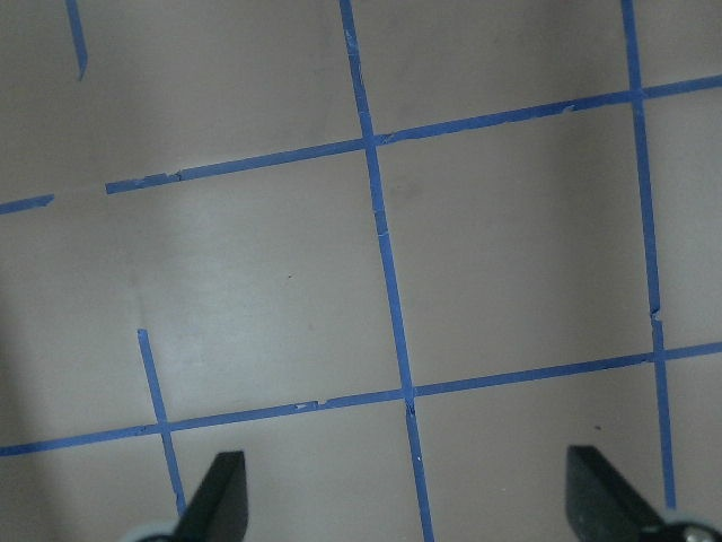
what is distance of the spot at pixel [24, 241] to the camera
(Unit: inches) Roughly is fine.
20 inches.
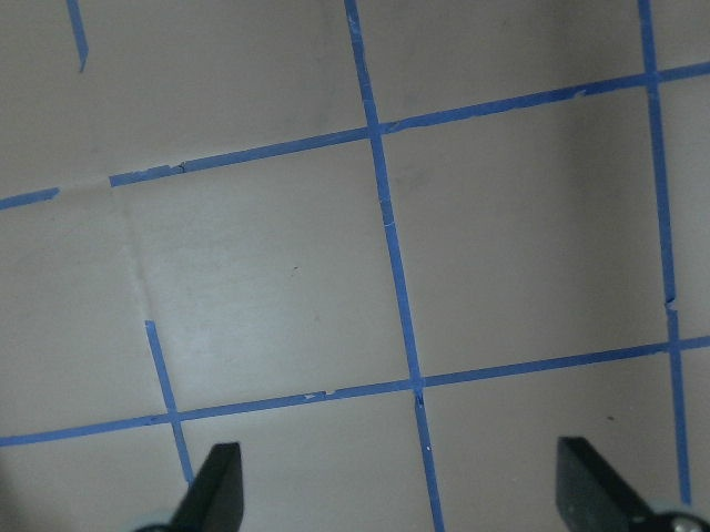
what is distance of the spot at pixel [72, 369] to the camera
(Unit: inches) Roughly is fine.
20 inches.
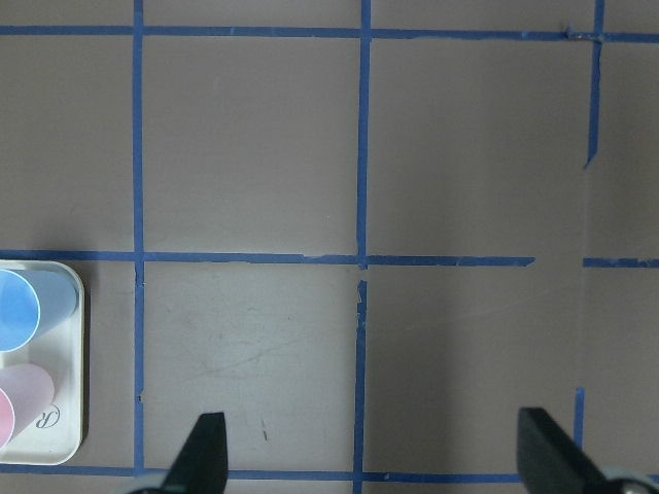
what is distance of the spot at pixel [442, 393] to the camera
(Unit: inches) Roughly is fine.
21 inches.
